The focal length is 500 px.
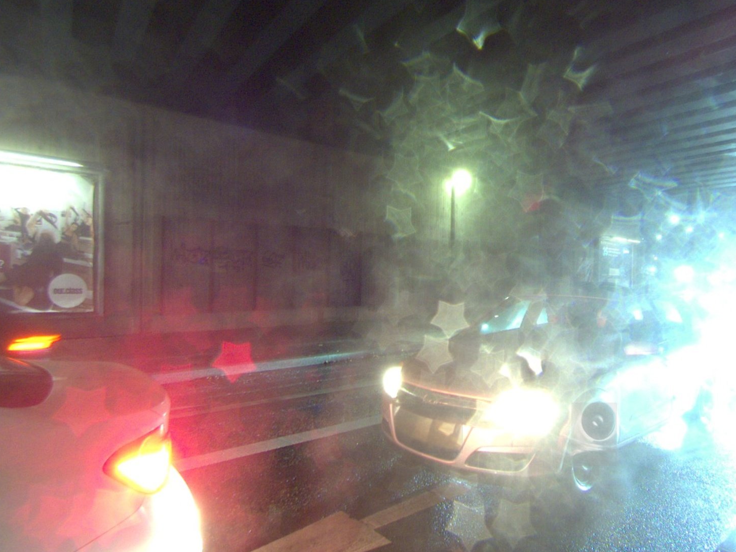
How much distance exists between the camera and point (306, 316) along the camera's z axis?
13.0m

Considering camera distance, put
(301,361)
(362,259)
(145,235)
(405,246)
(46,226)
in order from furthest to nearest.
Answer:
1. (405,246)
2. (362,259)
3. (145,235)
4. (46,226)
5. (301,361)

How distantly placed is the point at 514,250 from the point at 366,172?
749 centimetres

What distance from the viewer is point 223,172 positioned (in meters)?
11.6

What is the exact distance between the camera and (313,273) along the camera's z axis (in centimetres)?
1316

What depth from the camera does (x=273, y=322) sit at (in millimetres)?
12409

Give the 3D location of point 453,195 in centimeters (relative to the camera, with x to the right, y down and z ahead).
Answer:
(284, -258, 1658)

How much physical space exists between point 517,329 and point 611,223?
21421mm

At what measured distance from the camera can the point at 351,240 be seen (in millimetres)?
13887

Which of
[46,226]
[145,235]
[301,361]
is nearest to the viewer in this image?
[301,361]

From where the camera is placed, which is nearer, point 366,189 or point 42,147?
point 42,147

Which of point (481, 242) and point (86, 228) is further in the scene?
point (481, 242)

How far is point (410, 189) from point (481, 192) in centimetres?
358

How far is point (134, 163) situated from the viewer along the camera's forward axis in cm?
1041

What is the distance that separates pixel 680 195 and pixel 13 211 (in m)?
24.5

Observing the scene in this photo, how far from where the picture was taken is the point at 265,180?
12213 mm

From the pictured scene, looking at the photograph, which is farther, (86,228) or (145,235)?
(145,235)

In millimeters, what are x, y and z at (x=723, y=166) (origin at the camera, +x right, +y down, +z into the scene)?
(12105, -3580, 16557)

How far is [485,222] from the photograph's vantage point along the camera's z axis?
57.9 feet

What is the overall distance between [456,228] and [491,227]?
79.1 inches

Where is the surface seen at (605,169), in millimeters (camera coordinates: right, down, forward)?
(8750, -3783, 18163)

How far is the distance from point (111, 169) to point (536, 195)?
15.2 metres

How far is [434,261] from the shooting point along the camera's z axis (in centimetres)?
1602
